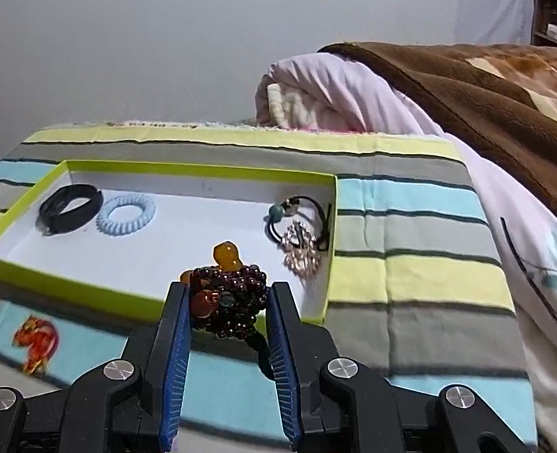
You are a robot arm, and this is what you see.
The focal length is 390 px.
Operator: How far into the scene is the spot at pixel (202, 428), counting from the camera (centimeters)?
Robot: Roughly 19.2 centimetres.
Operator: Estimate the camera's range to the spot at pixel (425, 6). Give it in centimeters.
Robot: Roughly 142.6 centimetres.
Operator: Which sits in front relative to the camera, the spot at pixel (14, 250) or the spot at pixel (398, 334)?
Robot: The spot at pixel (398, 334).
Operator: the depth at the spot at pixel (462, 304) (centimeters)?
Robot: Roughly 24.9 centimetres.
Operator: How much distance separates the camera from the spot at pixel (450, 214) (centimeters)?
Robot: Roughly 32.5 centimetres.
